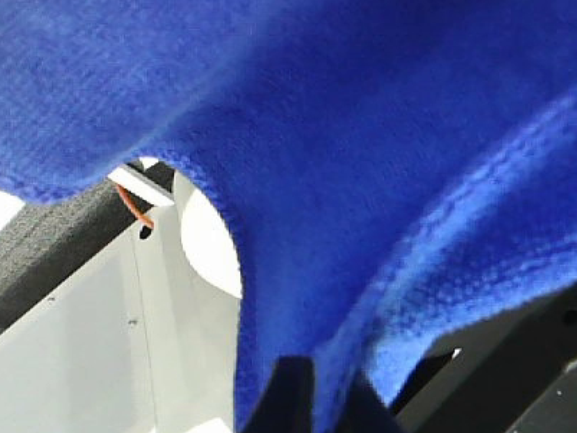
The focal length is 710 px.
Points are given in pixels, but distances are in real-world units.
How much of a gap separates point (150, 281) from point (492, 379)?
26.06 inches

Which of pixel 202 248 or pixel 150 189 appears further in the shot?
pixel 150 189

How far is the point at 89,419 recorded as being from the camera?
0.83 metres

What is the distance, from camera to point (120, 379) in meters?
0.83

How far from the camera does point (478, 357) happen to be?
0.919 ft

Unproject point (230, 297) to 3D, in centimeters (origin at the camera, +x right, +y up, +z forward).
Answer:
(-6.8, -9.5, 83.7)

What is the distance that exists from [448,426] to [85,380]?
0.69 metres

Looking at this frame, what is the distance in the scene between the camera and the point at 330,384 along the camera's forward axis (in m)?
0.10

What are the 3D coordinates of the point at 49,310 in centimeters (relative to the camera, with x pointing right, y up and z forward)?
(-33.2, -13.0, 100.5)

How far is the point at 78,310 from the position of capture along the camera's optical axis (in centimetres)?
95.6

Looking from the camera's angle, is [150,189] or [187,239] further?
[150,189]

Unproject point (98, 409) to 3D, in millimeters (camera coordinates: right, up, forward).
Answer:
(-218, -222, 827)

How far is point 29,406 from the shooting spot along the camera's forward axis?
0.93 m

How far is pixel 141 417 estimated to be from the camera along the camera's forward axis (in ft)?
2.53

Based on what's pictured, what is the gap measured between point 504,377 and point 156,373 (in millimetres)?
582

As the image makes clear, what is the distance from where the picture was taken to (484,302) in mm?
106

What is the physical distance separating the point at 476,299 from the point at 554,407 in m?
0.19

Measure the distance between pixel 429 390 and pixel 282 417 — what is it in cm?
20.2

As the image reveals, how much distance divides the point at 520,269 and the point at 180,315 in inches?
29.06

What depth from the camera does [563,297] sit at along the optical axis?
273 millimetres
